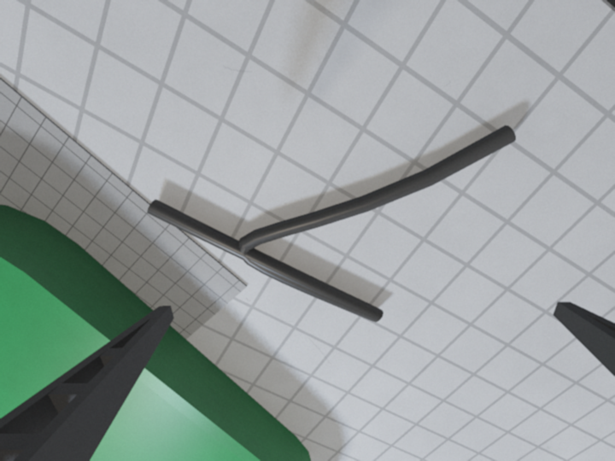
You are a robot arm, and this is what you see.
**Pixel (263, 344) — depth? A rough figure will do.**
0.14 m

**Is distance camera to pixel (32, 263) smaller than 0.05 m?**
No

**Pixel (297, 2) and pixel (330, 234): which is further from the camera?**
Pixel (330, 234)

**Tell me if pixel (410, 342) is farther away than pixel (20, 126).**
Yes

**Is distance camera to pixel (369, 124) smaller than 0.048 m?**
No

**How far from pixel (263, 344) is pixel (330, 234)? A rough figure will do.**
0.07 m

**how far pixel (410, 342) from pixel (297, 2)
A rough figure will do.**
0.14 m

**dist pixel (20, 126) to pixel (32, 263)? A rough figure will do.**
0.05 m

